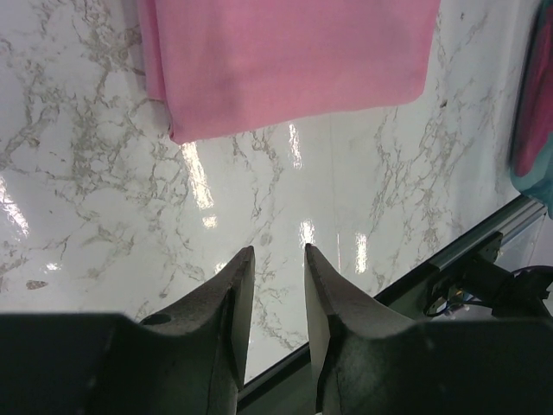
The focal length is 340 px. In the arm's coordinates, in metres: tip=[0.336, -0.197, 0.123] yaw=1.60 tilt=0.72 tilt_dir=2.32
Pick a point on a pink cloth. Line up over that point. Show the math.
Pink cloth: pixel (235, 65)
Where the gripper would land: (190, 180)
Offset right in the image ≈ 0.030 m
Offset up in the image ≈ 0.073 m
Image right, in the arm's axes = (cos(yaw), sin(yaw)) = (cos(1.60), sin(1.60)) = (-0.029, 1.000)
Image up, in the arm's axes = (-sin(yaw), cos(yaw)) = (-1.000, -0.029)
Move = offset right * image right + offset up * image up = 0.030 * (-0.029, 1.000) + 0.073 * (-1.000, -0.029) = (-0.074, 0.028) m
Goal = tip + move = (0.336, -0.197) + (-0.074, 0.028) = (0.262, -0.169) m
Length of the move = sqrt((-0.074)^2 + 0.028^2) = 0.079 m
Lined up before the move (within 0.02 m)? 0.079 >= 0.02, so no
